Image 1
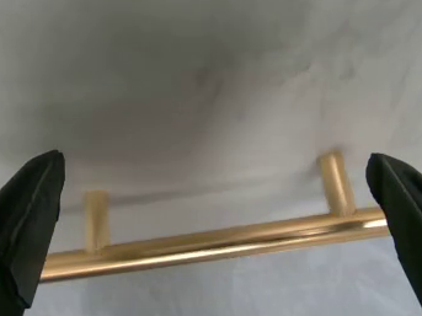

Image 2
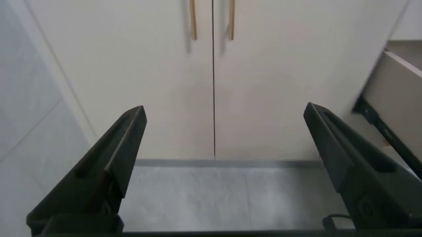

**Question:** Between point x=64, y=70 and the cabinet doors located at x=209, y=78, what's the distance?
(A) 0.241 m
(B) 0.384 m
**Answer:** (B) 0.384 m

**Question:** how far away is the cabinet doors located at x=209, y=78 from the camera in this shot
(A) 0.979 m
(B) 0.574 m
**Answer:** (B) 0.574 m

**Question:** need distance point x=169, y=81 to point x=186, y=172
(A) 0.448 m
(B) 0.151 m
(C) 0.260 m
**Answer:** (A) 0.448 m

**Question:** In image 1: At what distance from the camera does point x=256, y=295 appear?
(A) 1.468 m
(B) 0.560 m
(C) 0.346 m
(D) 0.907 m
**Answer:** (B) 0.560 m

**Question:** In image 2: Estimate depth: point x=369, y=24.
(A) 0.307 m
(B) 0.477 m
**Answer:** (B) 0.477 m

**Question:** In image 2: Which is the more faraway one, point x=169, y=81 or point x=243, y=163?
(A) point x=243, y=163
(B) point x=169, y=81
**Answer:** (A) point x=243, y=163

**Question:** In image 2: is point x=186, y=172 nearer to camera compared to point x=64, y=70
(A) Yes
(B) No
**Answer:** (B) No

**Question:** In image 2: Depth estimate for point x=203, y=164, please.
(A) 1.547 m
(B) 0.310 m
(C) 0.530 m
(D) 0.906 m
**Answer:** (D) 0.906 m

